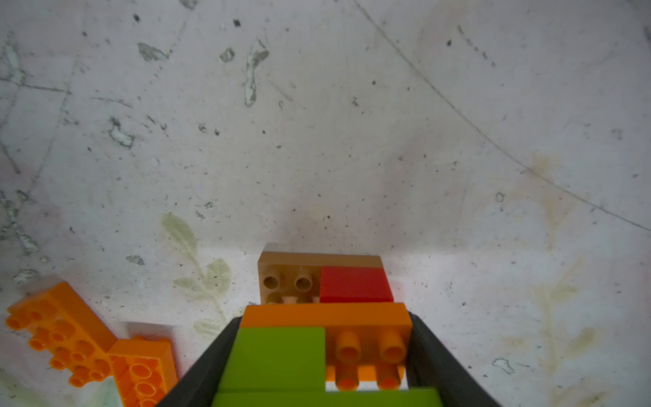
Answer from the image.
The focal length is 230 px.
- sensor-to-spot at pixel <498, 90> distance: 0.094 meters.
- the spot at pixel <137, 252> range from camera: 0.125 meters.
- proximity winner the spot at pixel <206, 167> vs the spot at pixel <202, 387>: The spot at pixel <202, 387>.
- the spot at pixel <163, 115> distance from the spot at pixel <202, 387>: 0.098 meters.
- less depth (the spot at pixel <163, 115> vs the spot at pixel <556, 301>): The spot at pixel <163, 115>.
